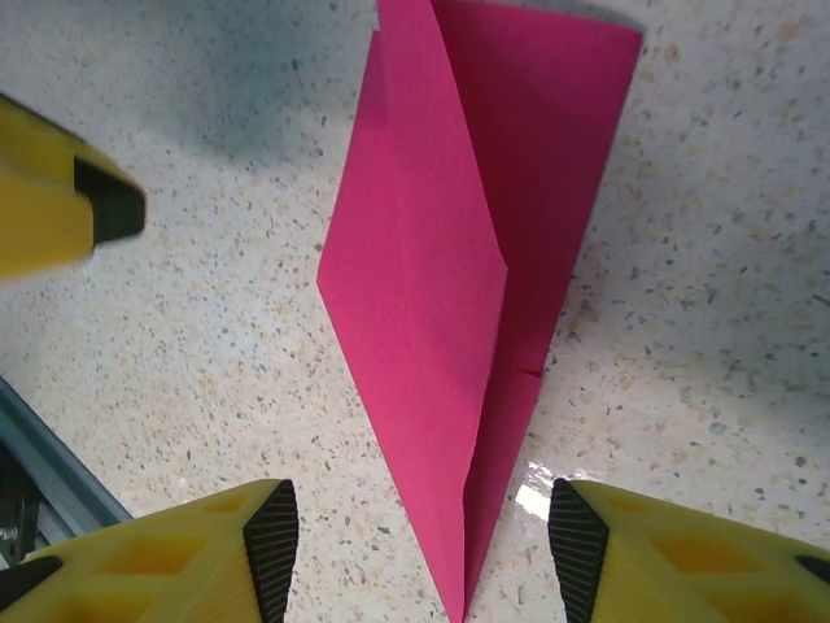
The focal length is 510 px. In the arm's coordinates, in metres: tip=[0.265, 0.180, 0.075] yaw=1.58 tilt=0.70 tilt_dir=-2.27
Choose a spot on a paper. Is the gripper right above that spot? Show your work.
Paper: at (490, 104)
Where the gripper would land: (550, 424)
Offset right in the picture ≈ -0.017 m
Offset up in the picture ≈ 0.098 m
Picture right, in the arm's axes = (cos(yaw), sin(yaw)) = (cos(1.58), sin(1.58)) = (-0.009, 1.000)
Picture up, in the arm's axes = (-sin(yaw), cos(yaw)) = (-1.000, -0.009)
Move = offset right × picture right + offset up × picture up = -0.017 × (-0.009, 1.000) + 0.098 × (-1.000, -0.009) = (-0.098, -0.018) m
New position = tip + move = (0.265, 0.180) + (-0.098, -0.018) = (0.167, 0.162) m
Length of the move = √((-0.098)² + (-0.018)²) = 0.100 m
Lined up (within 0.02 m)? 0.100 ≥ 0.02, so no
